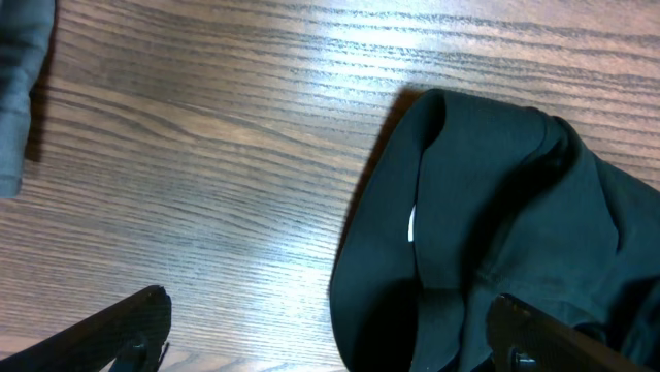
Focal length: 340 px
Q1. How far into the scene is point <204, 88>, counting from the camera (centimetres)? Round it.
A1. About 16 centimetres

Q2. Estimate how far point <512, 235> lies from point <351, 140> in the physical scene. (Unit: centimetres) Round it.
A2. About 11 centimetres

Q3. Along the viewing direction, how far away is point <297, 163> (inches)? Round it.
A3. About 7 inches

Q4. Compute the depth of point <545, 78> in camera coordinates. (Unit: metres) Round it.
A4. About 0.18 metres

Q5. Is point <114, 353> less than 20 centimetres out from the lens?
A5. Yes

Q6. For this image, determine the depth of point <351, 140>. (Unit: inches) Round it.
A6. About 7 inches

